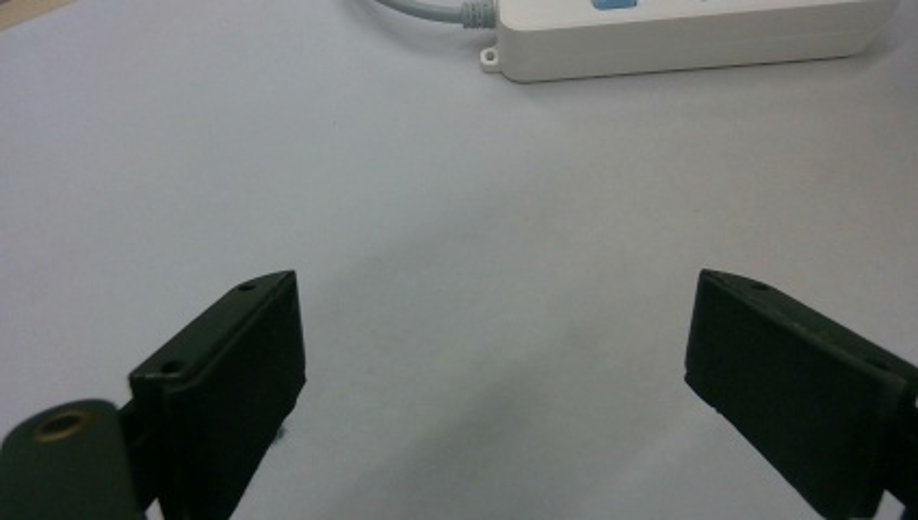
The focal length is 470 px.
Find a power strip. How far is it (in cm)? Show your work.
Pixel: (566, 37)
Opposite edges: (499, 41), (871, 41)
Size in the image = 871 - 499 = 372 px
Physical size ~ 16.1 cm
Distance from the camera = focal length * physical size / size in the image = 470 * 16.1 / 372 = 20.3 cm
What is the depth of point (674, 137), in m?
0.199
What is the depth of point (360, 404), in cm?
15.5
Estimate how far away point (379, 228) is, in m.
0.191
